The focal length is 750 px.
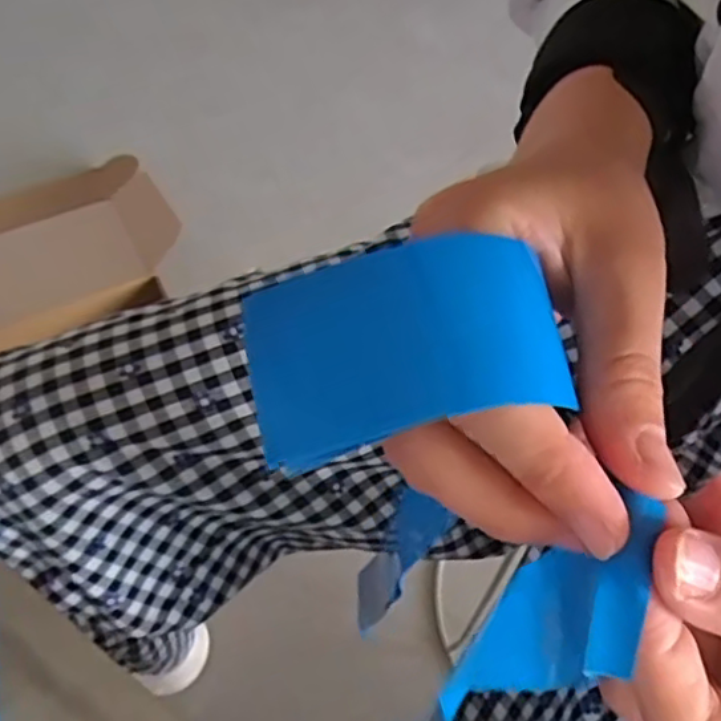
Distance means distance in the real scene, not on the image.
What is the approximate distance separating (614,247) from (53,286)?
130.3cm

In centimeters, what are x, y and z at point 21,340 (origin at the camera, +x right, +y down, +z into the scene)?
(-45.6, -2.9, 104.5)

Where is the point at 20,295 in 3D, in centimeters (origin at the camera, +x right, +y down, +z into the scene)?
(-57.8, -11.3, 131.8)

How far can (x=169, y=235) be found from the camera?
4.501 ft

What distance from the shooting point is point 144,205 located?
4.315 feet

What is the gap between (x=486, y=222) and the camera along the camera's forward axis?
0.172 m

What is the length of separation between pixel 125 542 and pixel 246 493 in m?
0.080

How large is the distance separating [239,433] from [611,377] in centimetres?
27.9

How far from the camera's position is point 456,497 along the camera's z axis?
6.69 inches

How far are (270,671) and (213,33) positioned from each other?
3.712ft

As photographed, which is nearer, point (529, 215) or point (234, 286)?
point (529, 215)

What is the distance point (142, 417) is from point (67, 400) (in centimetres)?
3.9

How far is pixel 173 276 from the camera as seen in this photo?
3.743 ft

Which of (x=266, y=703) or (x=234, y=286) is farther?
(x=266, y=703)

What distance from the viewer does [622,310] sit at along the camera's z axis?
171 millimetres

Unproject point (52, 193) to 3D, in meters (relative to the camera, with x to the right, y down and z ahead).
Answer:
(-0.510, -0.281, 1.278)

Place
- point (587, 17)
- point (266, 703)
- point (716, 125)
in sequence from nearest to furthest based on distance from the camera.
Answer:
point (716, 125)
point (587, 17)
point (266, 703)

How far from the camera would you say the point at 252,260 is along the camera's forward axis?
47.64 inches

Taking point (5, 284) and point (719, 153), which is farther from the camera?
point (5, 284)

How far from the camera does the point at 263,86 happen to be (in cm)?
151.3

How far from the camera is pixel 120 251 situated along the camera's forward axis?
1356 mm

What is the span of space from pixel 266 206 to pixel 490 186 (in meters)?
1.091

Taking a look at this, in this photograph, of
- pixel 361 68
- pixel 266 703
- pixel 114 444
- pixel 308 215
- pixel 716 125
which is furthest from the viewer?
pixel 361 68
